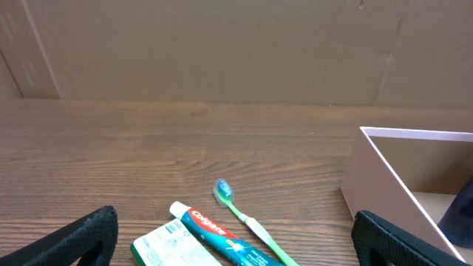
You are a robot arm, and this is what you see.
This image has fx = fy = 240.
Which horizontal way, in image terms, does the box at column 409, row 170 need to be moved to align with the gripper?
Left
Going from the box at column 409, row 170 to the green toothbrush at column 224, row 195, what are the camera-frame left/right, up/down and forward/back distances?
Left: 25.9 centimeters, down: 3.1 centimeters and back: 1.5 centimeters
